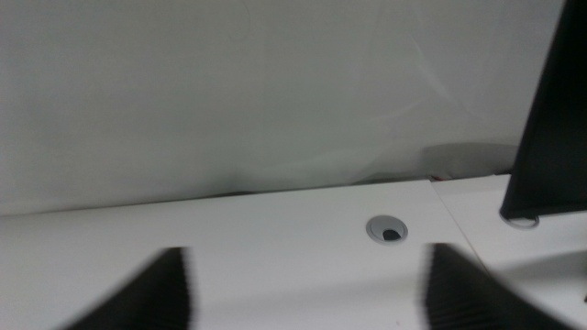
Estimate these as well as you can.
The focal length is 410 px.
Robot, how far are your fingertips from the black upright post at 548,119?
38.2cm.
